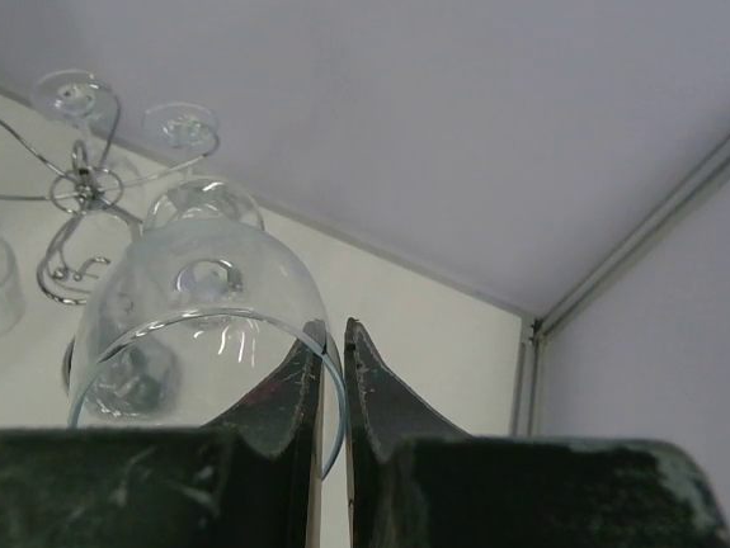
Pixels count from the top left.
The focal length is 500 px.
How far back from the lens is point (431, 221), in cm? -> That's 84.2 cm.
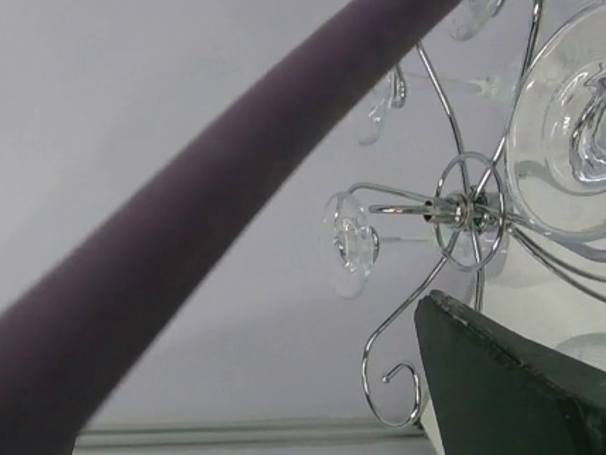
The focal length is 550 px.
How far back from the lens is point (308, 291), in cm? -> That's 77.7 cm.
